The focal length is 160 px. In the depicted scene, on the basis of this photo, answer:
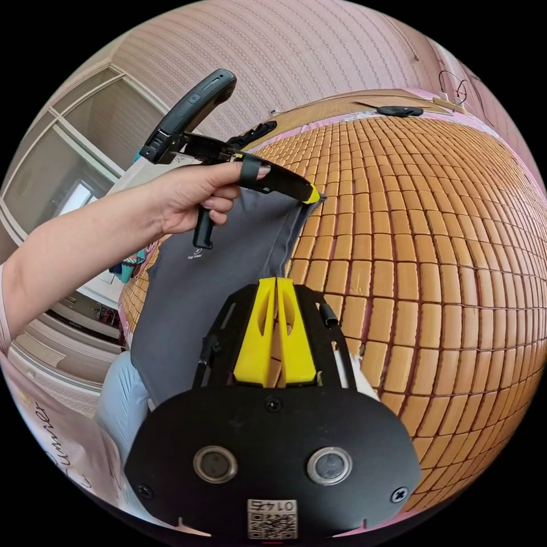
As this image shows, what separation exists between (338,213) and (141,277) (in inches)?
31.11

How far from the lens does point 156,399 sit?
213 millimetres

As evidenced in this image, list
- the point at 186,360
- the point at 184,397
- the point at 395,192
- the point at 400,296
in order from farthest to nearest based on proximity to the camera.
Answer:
the point at 186,360, the point at 395,192, the point at 400,296, the point at 184,397

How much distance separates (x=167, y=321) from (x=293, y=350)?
1.039 ft

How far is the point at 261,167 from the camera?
13.7 cm

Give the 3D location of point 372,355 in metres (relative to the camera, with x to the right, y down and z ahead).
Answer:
(0.080, 0.061, 0.106)

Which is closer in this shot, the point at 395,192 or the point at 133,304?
the point at 395,192

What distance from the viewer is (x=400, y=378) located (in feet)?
0.277

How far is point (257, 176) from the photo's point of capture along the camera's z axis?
140mm

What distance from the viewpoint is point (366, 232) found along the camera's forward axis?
15.6 centimetres

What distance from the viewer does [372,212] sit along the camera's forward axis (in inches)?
6.42

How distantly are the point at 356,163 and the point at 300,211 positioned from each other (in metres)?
0.151

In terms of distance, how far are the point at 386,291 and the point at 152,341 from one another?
433 millimetres

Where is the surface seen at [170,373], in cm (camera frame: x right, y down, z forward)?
(-17.9, 16.3, 21.7)

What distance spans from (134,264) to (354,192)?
33.17 inches

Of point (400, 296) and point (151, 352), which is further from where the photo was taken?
point (151, 352)

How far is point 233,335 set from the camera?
0.074 m

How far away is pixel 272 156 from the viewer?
40.1 cm

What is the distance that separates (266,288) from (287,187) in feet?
0.417

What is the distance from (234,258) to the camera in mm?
248

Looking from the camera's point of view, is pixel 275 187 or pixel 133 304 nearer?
pixel 275 187

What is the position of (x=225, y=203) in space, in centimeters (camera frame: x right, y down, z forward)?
(-5.2, -8.4, 16.1)

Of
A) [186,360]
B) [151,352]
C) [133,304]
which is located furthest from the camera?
[133,304]
